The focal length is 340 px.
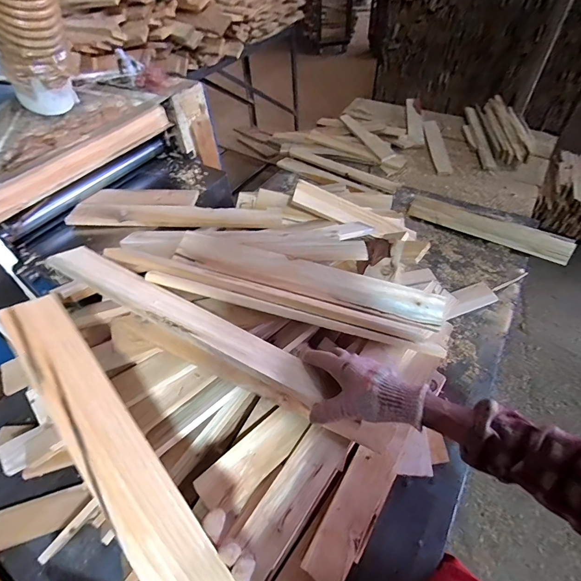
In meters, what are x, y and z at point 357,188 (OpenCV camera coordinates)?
(0.262, -0.401, 1.360)

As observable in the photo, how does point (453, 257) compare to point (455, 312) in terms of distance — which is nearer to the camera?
point (455, 312)

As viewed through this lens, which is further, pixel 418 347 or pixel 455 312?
pixel 455 312

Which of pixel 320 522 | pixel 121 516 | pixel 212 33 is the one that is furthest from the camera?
pixel 212 33

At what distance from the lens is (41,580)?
1.989 ft

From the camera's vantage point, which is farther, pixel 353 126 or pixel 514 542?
pixel 353 126

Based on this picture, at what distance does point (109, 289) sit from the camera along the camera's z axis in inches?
20.31

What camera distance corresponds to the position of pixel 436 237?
115.6cm

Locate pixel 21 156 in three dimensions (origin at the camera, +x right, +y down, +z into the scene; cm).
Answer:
(-57.6, -28.7, 73.7)

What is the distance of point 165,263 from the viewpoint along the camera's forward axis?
61.5 cm

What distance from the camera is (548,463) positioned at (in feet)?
1.177

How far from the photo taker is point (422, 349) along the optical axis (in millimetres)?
566

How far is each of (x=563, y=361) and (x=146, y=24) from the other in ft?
7.138

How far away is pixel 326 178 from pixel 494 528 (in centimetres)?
140.5

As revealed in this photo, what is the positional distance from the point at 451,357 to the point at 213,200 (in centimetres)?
76.8

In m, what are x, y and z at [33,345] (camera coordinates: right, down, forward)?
(-0.325, 0.070, 0.432)

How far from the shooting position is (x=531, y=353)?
152.5 cm

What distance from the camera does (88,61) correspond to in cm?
124.2

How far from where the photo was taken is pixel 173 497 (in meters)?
0.374

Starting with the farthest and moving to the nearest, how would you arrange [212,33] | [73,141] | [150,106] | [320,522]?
[212,33] > [150,106] > [73,141] > [320,522]

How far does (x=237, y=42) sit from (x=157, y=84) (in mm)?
907

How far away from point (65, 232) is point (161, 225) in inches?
9.13

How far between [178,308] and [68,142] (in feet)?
1.853
